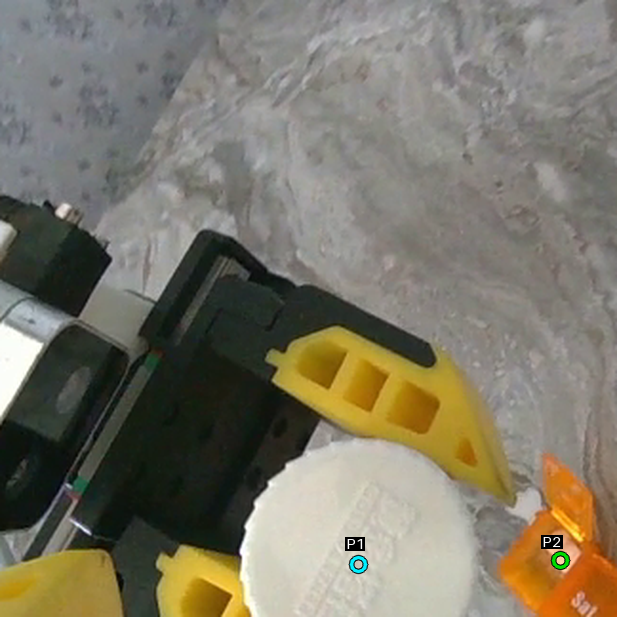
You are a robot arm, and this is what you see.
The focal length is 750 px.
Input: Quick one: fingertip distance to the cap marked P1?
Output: 3.3 centimetres
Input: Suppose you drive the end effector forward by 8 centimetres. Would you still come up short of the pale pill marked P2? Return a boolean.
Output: true
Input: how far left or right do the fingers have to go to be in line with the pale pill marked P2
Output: right 7.7 centimetres
